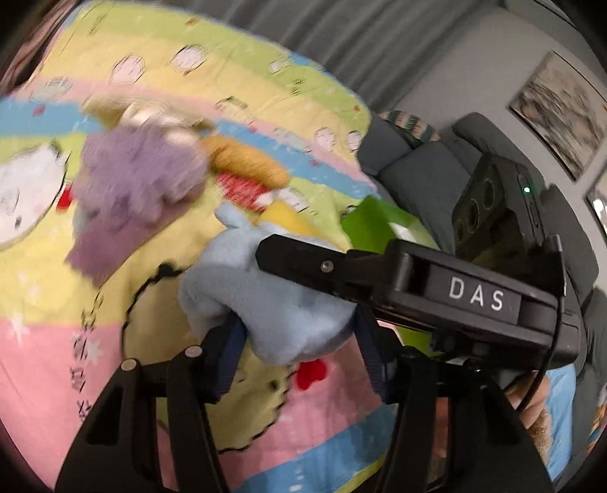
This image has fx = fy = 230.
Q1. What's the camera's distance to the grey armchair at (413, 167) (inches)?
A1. 32.7 in

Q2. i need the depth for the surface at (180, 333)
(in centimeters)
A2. 14.2 cm

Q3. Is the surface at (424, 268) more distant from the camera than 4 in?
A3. no

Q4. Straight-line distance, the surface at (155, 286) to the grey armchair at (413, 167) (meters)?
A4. 0.949 m

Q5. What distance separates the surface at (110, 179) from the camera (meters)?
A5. 0.118 m

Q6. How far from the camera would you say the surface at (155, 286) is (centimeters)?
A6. 15.1 cm

